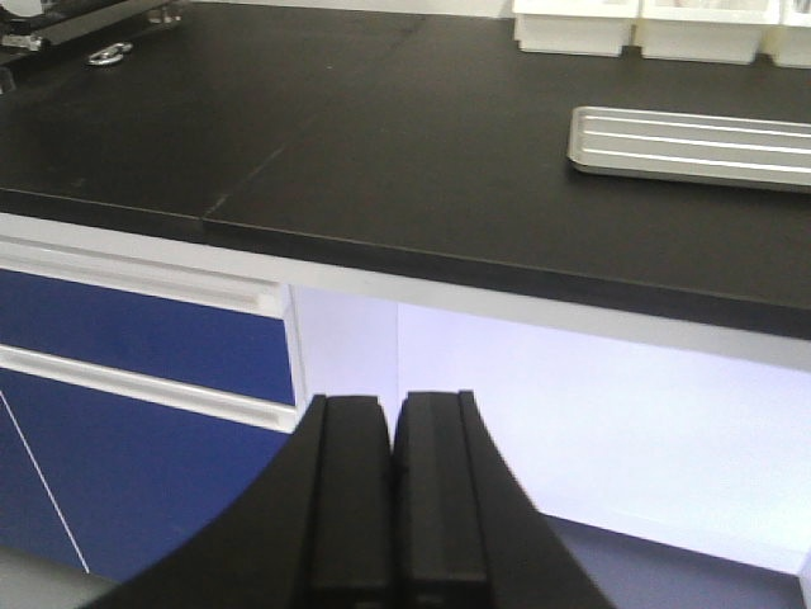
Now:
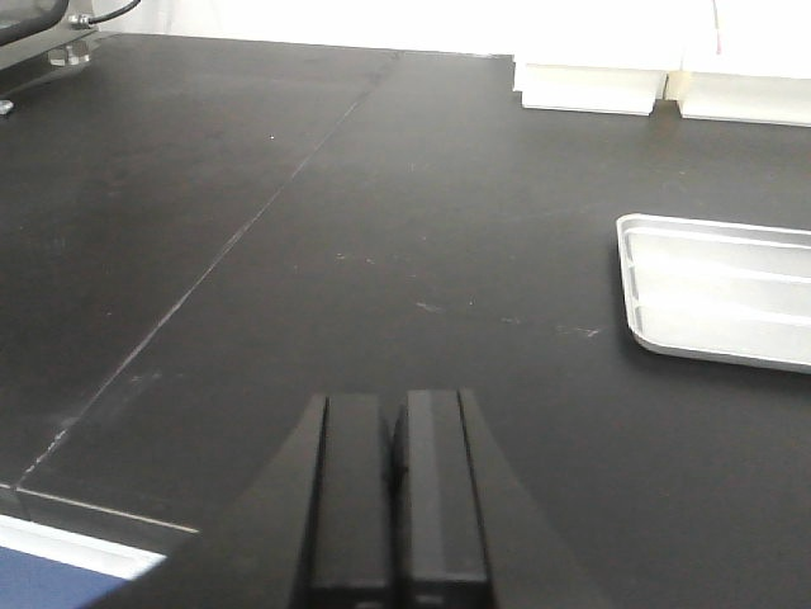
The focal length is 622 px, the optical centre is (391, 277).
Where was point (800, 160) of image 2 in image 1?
[726, 82]
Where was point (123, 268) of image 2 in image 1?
[232, 134]
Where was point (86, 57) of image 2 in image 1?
[177, 17]
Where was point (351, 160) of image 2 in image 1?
[387, 81]
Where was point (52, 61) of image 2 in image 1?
[151, 19]
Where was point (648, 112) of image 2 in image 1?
[617, 54]
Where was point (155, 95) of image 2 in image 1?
[234, 42]
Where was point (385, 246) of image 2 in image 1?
[411, 126]
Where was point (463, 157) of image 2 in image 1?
[471, 80]
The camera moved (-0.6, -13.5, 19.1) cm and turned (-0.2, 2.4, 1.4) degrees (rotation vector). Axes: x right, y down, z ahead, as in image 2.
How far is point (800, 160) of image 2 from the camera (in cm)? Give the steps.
Match in image 1: (726, 82)
Lens distortion: small
With the camera's turn undone = (726, 82) rotated by (0.2, -2.4, -1.4) degrees = (689, 76)
Shift in x = 689 - 800 = -111 px
Pixels from centre = 689 - 391 = 298 px
Depth = (focal length * move right - pixels from centre * move ahead) / shift = (622 * (-0.6) - 298 * 19.1) / (-111) = (-373.2 - 5691.8) / (-111) = -6065 / (-111) = 54.6 cm
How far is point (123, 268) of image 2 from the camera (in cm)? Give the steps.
Match in image 1: (232, 134)
Lens distortion: small
With the camera's turn undone = (232, 134) rotated by (0.2, -2.4, -1.4) degrees = (200, 134)
Shift in y = 134 - 268 = -134 px
Pixels from centre = 134 - 277 = -143 px
Depth = (focal length * move down - pixels from centre * move ahead) / shift = (622 * (-13.5) - (-143) * 19.1) / (-134) = (-8397 - (-2731.3)) / (-134) = -5665.7 / (-134) = 42.3 cm
